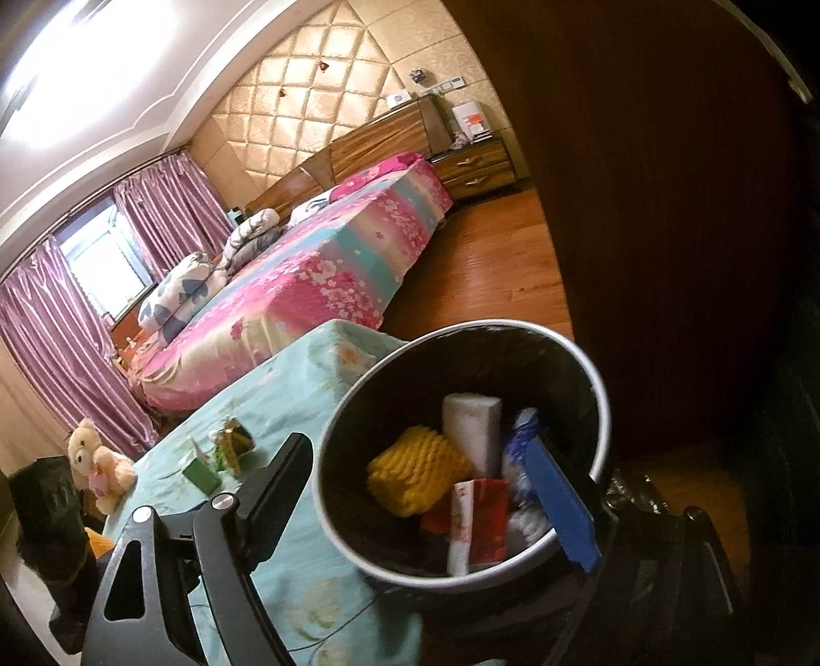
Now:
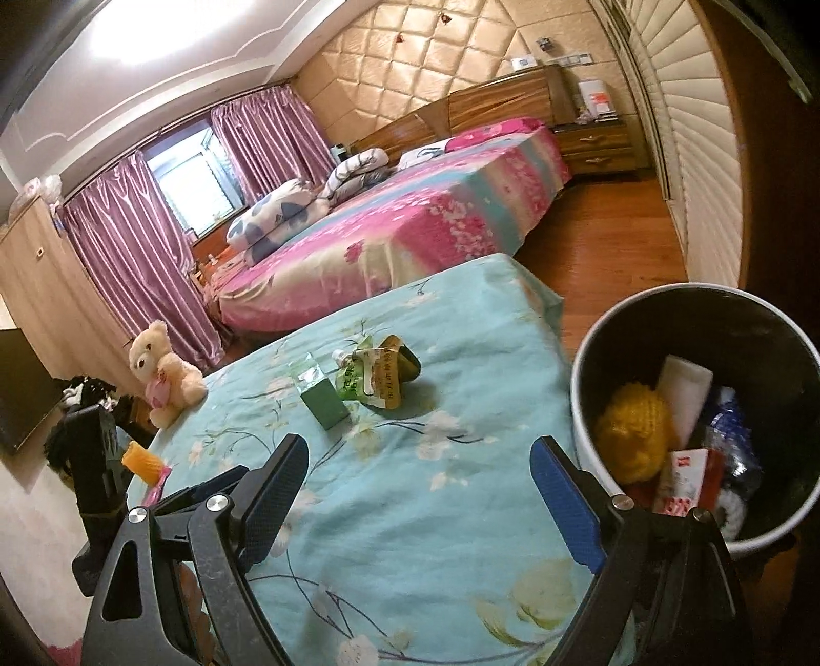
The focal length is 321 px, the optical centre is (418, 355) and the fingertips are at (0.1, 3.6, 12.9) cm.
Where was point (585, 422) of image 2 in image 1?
[331, 477]
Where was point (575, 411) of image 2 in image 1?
[314, 472]
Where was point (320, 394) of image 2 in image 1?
[196, 471]
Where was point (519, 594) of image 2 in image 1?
[308, 602]
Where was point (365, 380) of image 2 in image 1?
[223, 455]
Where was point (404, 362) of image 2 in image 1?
[239, 439]
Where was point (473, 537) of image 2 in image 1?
[281, 563]
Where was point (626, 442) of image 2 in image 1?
[392, 484]
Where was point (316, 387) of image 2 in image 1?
[190, 466]
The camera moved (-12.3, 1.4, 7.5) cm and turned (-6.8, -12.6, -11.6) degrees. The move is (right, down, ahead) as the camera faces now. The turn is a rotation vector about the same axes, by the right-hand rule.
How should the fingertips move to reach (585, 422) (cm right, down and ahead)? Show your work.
In image 1: (331, 477)
Lens distortion: too large to triangulate
Depth ≈ 14.8 cm
Right of the camera ≈ 8.7 cm
Down from the camera ≈ 3.5 cm
From the fingertips = (right, down, depth) − fingertips = (8.7, 3.5, 14.8) − (0.1, 3.6, 12.9) = (8.6, -0.1, 1.9) cm
Between the fingers? no
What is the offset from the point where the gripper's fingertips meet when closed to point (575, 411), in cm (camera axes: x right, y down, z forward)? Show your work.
In image 1: (314, 472)
Lens distortion: too large to triangulate
Depth ≈ 15.7 cm
Right of the camera ≈ 8.5 cm
Down from the camera ≈ 3.1 cm
From the fingertips = (right, down, depth) − fingertips = (8.5, 3.1, 15.7) − (0.1, 3.6, 12.9) = (8.4, -0.5, 2.8) cm
Between the fingers? no
